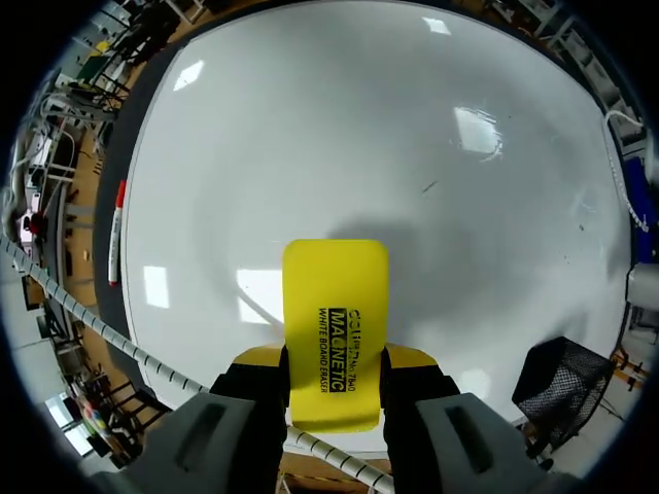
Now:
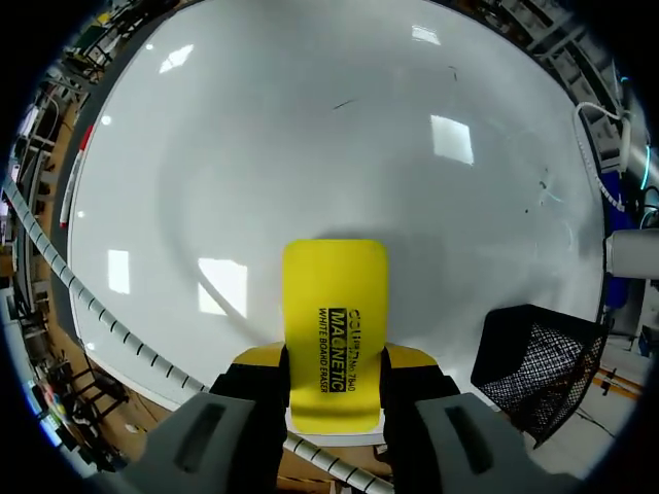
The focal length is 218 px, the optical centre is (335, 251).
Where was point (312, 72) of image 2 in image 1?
[392, 142]
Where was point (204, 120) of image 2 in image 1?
[284, 201]
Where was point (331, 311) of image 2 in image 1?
moved
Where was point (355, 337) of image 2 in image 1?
moved
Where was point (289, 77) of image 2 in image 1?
[370, 149]
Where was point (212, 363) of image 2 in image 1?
hidden
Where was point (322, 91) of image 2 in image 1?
[407, 169]
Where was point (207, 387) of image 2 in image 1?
hidden
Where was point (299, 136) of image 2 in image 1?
[394, 227]
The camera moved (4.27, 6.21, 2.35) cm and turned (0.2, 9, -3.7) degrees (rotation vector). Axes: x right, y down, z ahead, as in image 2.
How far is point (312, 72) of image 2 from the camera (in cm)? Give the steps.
In image 1: (392, 142)
Lens distortion: too large to triangulate
Depth by eye: about 12.8 cm
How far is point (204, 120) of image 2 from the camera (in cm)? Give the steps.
In image 1: (284, 201)
Lens distortion: too large to triangulate
Depth by eye: about 12.3 cm
